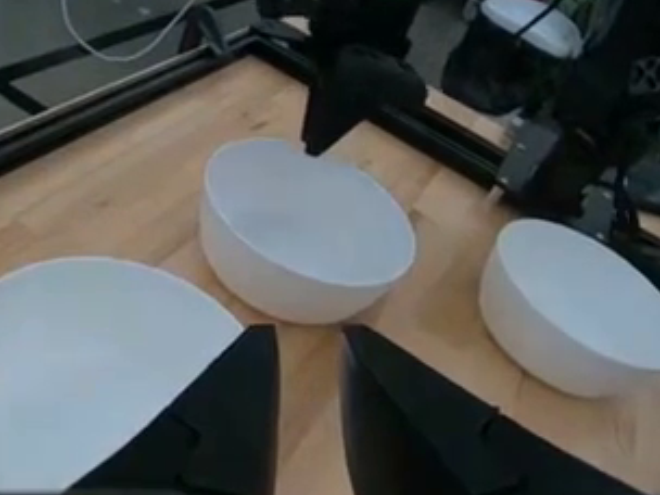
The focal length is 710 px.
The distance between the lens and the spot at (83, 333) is 38.2 cm.
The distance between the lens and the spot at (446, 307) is 57.5 cm.
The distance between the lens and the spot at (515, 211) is 75.7 cm.
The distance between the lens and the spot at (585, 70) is 68.0 cm.
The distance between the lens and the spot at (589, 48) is 68.7 cm.
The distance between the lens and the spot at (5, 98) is 204.8 cm.
